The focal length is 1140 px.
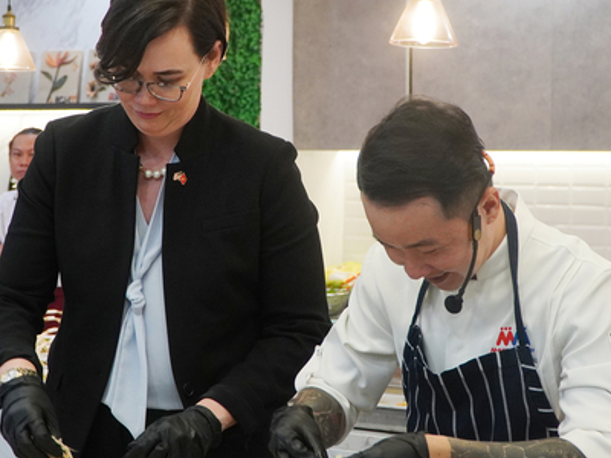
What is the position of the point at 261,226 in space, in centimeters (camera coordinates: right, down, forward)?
(-8, 0, 203)

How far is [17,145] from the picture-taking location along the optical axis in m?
5.56

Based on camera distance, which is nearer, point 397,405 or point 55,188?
point 55,188

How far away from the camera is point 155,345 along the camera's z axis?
1.95 metres

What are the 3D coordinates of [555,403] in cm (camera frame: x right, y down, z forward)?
(37, 26, 171)

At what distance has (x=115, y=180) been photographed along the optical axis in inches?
79.0

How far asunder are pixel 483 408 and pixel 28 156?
4188 millimetres

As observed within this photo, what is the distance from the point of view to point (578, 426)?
1565 millimetres

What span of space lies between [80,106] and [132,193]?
4.44m

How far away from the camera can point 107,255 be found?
1.97m

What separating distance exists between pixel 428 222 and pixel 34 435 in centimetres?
71

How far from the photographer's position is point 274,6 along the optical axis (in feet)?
18.6

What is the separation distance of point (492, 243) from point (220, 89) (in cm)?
398

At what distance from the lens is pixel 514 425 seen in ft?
5.61

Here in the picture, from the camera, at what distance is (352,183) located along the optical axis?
238 inches

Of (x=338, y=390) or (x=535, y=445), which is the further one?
(x=338, y=390)

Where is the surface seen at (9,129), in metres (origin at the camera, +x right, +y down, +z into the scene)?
(-1.78, -0.60, 6.89)

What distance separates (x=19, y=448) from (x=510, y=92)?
12.5 feet

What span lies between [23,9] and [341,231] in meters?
2.29

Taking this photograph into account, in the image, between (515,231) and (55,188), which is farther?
(55,188)

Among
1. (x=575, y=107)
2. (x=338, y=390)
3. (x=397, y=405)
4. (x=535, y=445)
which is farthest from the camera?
(x=575, y=107)

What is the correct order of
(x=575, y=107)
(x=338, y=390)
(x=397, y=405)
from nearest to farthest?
(x=338, y=390) < (x=397, y=405) < (x=575, y=107)

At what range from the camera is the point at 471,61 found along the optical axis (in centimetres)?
528
